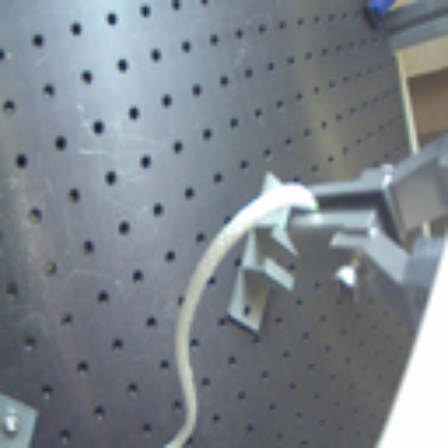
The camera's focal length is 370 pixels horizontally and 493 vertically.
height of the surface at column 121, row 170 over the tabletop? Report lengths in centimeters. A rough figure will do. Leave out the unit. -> 0
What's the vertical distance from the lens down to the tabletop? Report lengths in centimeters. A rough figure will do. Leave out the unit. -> 22
